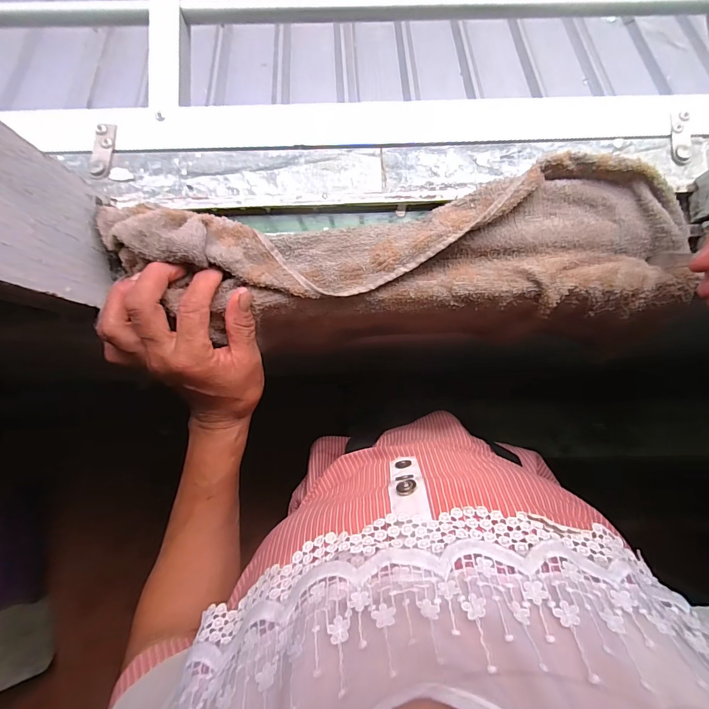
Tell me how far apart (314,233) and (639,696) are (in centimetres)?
33.3

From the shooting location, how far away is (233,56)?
141.0cm

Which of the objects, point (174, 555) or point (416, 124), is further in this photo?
point (416, 124)

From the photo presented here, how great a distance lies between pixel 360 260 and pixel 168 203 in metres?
0.168

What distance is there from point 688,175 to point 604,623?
371mm

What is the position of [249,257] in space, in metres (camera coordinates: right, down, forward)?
(-0.083, -0.079, 0.324)

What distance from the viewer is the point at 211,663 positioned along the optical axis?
231mm

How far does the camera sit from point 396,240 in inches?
12.50

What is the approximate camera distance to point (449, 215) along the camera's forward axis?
0.312 m

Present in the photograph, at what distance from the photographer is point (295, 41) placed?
4.589ft

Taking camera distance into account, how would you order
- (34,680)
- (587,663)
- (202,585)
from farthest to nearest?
(34,680) → (202,585) → (587,663)

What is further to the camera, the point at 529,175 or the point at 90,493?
the point at 90,493

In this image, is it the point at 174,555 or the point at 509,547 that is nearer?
the point at 509,547

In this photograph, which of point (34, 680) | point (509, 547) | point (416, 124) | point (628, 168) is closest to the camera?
point (509, 547)

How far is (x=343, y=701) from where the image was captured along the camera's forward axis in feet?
0.579

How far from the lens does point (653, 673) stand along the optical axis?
161 mm

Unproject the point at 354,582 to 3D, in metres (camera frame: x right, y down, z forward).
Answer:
(0.001, 0.125, 0.217)

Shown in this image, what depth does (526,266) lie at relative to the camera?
0.312m

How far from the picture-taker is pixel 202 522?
1.166ft

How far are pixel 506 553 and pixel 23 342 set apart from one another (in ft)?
4.937

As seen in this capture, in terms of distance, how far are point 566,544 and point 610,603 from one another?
0.035m

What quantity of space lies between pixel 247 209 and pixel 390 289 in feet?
0.461

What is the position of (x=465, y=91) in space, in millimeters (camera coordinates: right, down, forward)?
(383, -893, 1282)
